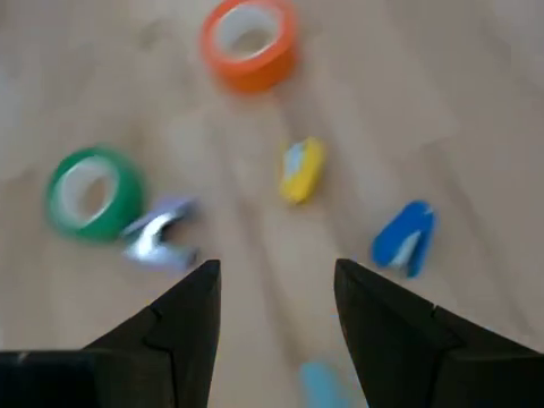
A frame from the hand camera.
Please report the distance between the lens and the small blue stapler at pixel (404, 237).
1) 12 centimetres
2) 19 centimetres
2

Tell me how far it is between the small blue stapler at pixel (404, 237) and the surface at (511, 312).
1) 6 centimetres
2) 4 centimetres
1

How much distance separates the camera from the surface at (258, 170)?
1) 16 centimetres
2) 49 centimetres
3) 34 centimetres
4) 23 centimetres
4

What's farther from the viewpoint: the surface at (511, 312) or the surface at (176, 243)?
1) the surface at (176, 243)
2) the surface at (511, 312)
1

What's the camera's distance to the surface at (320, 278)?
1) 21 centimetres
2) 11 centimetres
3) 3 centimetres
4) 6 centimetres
1

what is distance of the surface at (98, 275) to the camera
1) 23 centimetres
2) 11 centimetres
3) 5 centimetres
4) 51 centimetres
1

